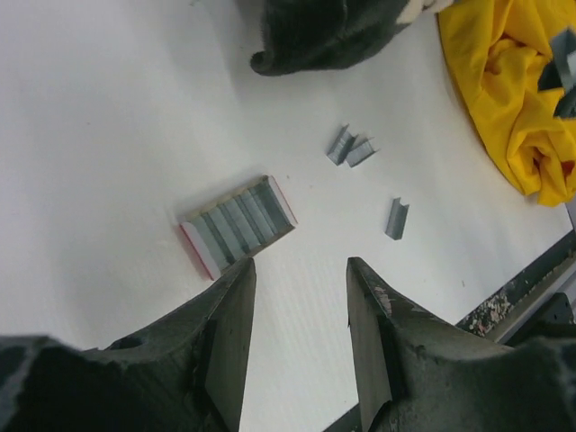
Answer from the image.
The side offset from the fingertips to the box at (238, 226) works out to 41 millimetres to the left.
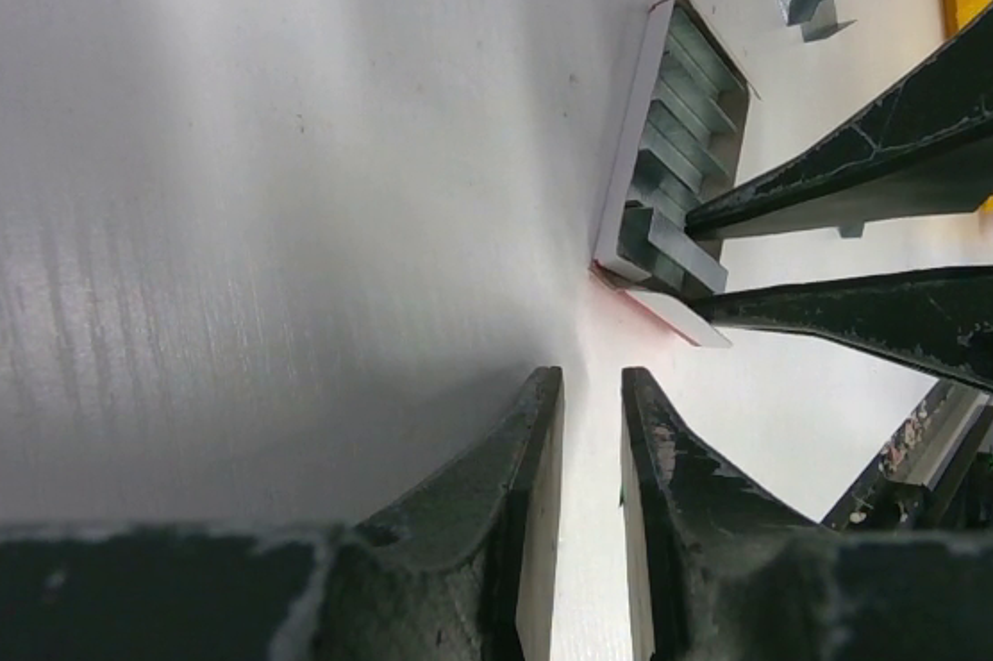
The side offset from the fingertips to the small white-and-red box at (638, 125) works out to 11 millimetres to the right.
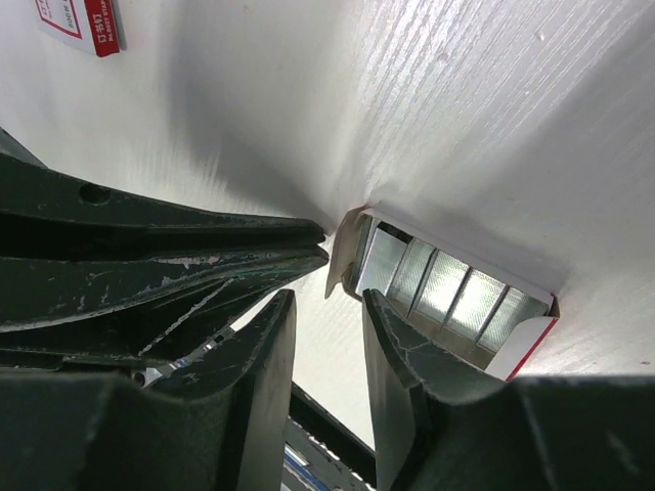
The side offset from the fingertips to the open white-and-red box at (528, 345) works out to 65 millimetres to the right.
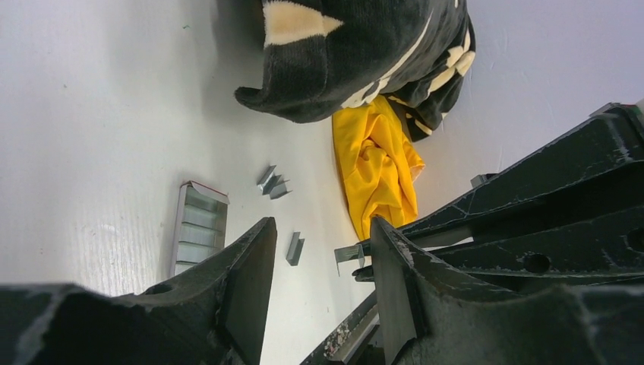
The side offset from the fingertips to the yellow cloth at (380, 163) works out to 90 millimetres to the right.
